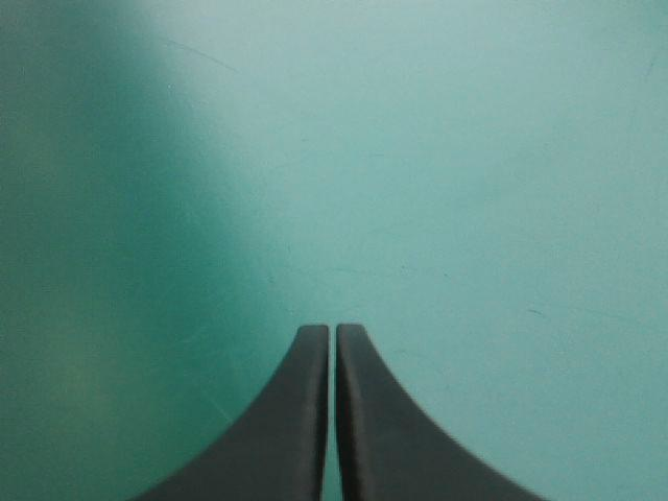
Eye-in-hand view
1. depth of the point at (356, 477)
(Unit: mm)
65
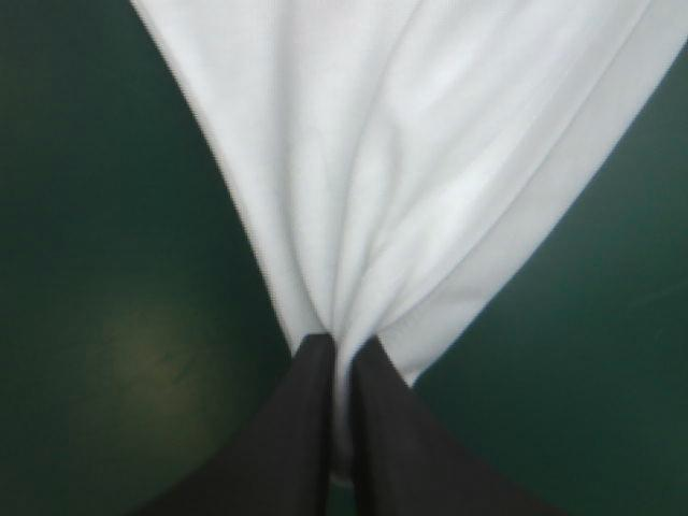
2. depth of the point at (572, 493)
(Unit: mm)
192
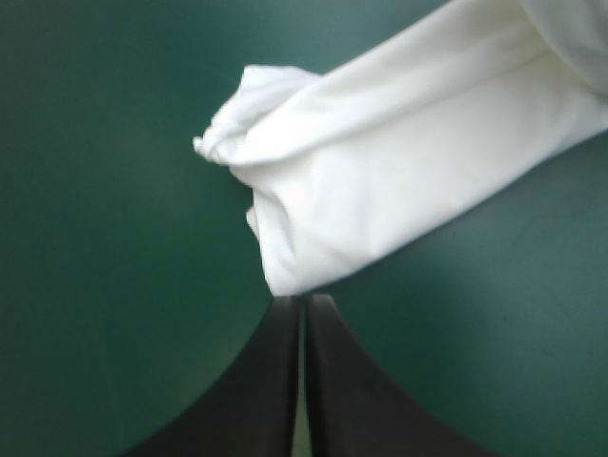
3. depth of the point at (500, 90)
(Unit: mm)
323
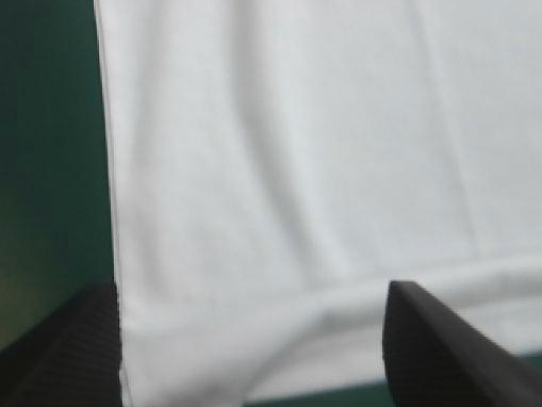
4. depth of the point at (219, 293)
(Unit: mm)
216
